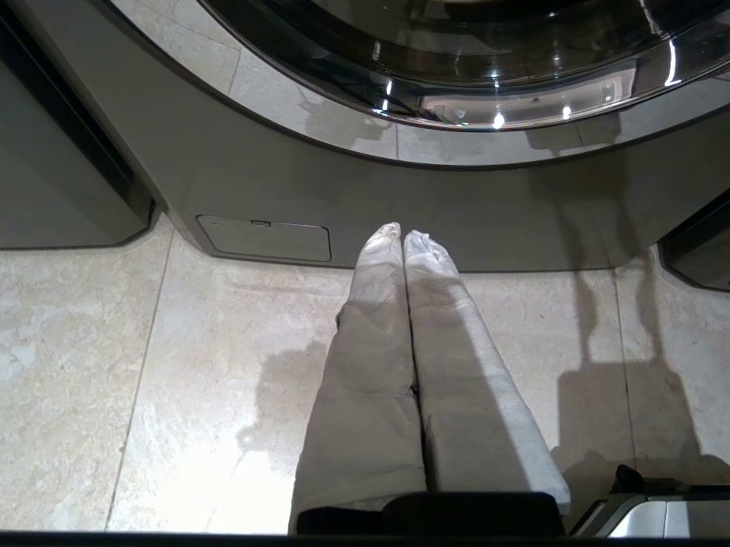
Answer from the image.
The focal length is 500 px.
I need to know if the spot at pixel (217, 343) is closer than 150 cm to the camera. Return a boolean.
True
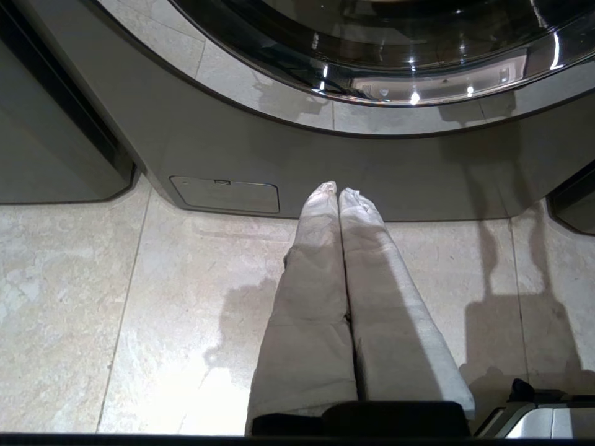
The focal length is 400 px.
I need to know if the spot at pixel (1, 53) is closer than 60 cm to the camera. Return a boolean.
True
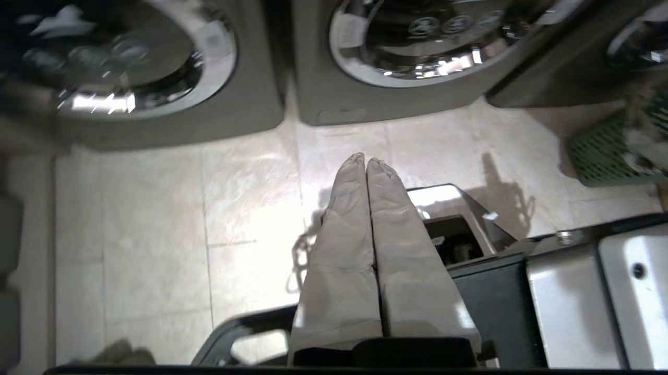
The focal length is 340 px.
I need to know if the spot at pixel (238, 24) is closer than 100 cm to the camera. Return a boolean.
True
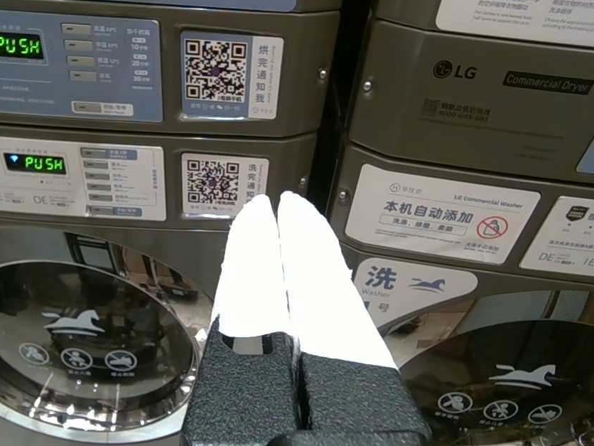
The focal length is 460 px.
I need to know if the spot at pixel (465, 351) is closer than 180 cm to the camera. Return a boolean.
True
